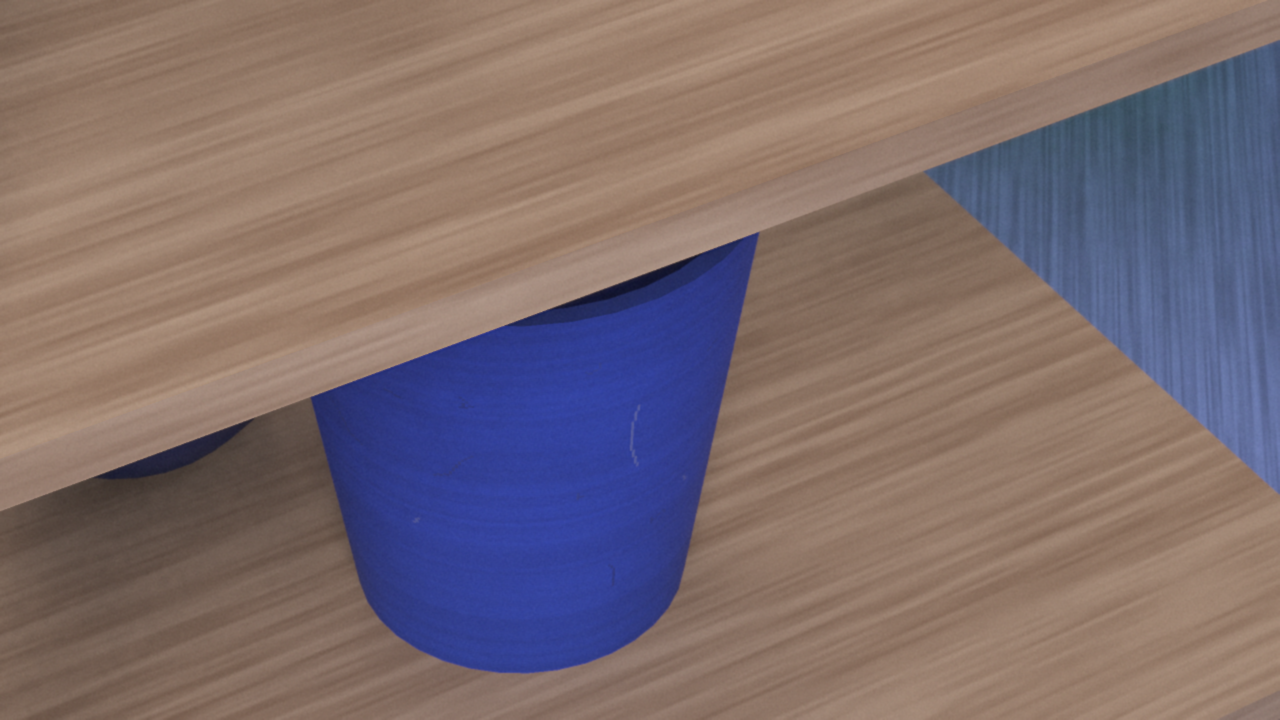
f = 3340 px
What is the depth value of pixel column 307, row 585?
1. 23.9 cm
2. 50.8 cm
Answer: 2.
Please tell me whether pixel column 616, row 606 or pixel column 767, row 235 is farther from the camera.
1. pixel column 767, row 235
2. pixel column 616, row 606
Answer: 1.
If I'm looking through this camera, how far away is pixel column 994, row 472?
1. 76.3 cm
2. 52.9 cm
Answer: 2.
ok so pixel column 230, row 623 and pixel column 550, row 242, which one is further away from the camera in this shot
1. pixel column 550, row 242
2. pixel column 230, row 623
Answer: 2.
